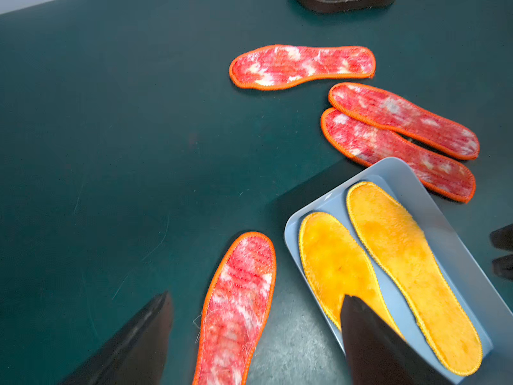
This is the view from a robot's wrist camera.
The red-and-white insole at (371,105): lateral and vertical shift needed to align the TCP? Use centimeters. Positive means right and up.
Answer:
[17.4, 4.3]
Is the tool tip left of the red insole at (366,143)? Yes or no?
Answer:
yes
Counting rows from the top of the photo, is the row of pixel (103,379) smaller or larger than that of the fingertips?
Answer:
larger
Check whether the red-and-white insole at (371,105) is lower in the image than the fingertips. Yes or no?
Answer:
no
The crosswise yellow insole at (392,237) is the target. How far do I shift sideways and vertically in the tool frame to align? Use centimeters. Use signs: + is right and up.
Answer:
[17.2, -9.0]
